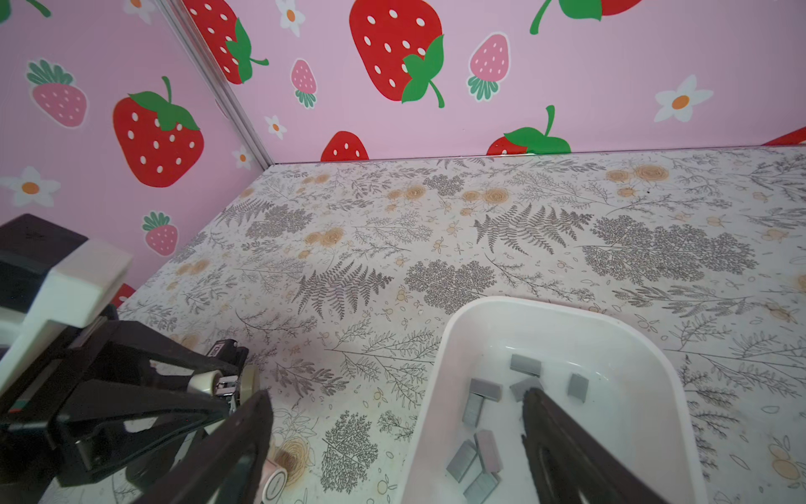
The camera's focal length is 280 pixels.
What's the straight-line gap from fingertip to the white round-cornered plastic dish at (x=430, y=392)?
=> 5.7 inches
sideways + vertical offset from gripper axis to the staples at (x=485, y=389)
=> 3.4 inches right, then 5.9 inches down
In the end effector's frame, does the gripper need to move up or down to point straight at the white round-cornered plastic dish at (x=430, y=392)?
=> down
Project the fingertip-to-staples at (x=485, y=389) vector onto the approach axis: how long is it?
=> 4.7 inches
